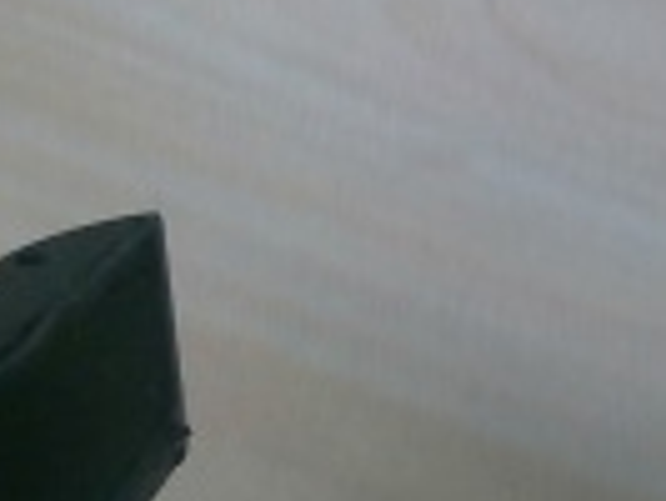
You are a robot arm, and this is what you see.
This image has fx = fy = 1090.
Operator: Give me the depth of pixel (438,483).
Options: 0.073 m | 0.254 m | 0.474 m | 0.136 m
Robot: 0.136 m
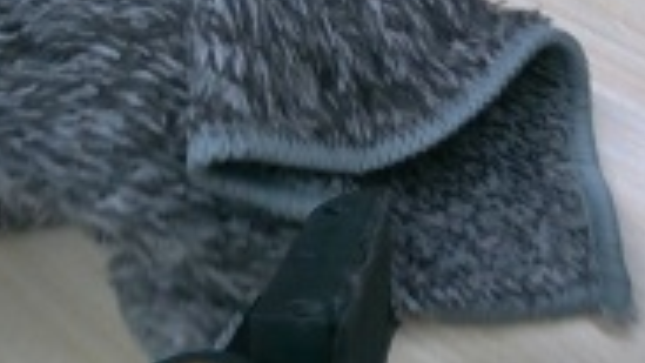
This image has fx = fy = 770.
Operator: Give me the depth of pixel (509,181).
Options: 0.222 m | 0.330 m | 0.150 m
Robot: 0.150 m
